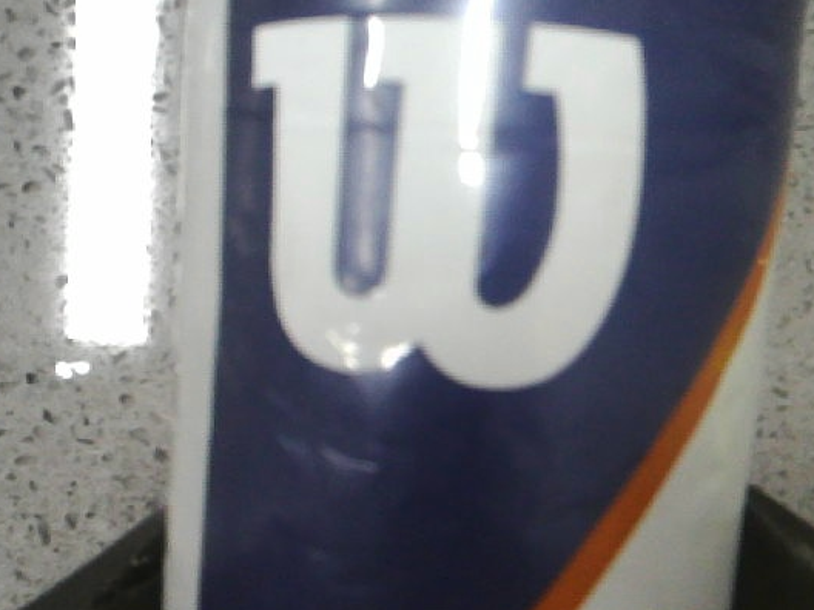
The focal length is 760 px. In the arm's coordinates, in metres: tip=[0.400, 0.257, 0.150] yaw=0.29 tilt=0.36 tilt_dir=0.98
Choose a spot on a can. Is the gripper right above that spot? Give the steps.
Can: at (481, 211)
Spot straight below the gripper: (463, 547)
Offset right in the image ~ -0.009 m, after correcting for the viewing angle (in raw pixels, the point is right of the landing spot)
Offset up in the image ~ 0.050 m
Image right, in the arm's axes = (cos(yaw), sin(yaw)) = (cos(0.29), sin(0.29)) = (0.958, 0.286)
Image up, in the arm's axes = (-sin(yaw), cos(yaw)) = (-0.286, 0.958)
Move = offset right * image right + offset up * image up = -0.009 * (0.958, 0.286) + 0.050 * (-0.286, 0.958) = (-0.023, 0.045) m
Target = tip + move = (0.400, 0.257) + (-0.023, 0.045) = (0.377, 0.302) m
Distance to move = sqrt((-0.023)**2 + 0.045**2) = 0.051 m
Lined up (within 0.02 m)? 0.051 >= 0.02, so no
